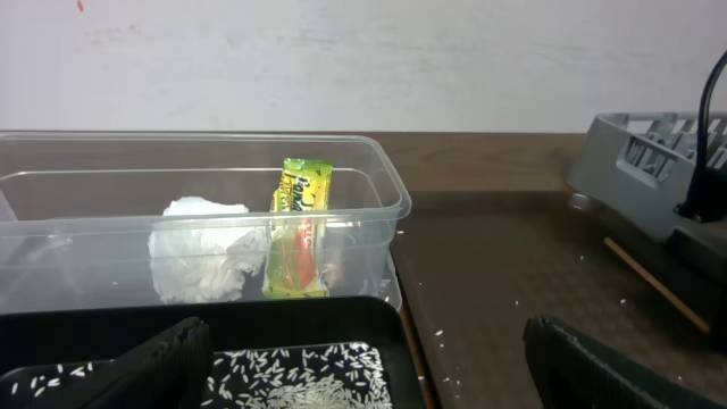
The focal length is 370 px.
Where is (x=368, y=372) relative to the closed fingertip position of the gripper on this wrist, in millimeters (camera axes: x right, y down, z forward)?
(2, 82, 159)

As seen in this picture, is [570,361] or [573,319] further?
[573,319]

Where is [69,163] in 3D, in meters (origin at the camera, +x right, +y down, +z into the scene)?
(-0.251, -0.035, 0.308)

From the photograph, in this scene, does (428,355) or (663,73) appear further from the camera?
(663,73)

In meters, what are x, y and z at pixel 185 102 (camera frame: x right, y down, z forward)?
(-0.263, -0.148, 0.533)

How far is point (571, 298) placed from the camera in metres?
0.336

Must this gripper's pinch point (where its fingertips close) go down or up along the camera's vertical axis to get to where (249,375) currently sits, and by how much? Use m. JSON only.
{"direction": "down", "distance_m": 0.080}

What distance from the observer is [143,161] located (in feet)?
1.059

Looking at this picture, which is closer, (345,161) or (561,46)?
(345,161)

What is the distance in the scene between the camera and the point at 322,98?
570mm

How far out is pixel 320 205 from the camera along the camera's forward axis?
1.078 ft

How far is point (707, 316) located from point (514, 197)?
0.708ft

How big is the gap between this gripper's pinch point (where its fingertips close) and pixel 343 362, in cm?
18.1

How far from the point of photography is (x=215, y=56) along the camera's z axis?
1.672ft

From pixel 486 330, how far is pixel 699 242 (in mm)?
269

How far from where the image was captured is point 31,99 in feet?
1.615

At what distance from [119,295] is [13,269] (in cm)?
5.7

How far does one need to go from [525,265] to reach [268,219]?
0.870 ft

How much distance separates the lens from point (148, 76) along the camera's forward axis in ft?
1.658

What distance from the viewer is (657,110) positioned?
28.03 inches

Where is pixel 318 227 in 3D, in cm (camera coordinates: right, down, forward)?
(-3.1, 1.5, 24.3)

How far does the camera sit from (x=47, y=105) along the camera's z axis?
49.9cm

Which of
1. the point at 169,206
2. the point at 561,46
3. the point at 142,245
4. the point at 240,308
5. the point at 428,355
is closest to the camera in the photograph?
the point at 142,245

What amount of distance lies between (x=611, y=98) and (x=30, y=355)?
85.5 cm

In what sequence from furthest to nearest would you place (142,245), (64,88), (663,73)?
(663,73) → (64,88) → (142,245)

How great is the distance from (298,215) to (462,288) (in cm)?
17.7

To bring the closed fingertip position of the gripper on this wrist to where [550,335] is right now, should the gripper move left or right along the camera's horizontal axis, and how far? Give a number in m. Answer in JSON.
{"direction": "right", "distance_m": 0.044}
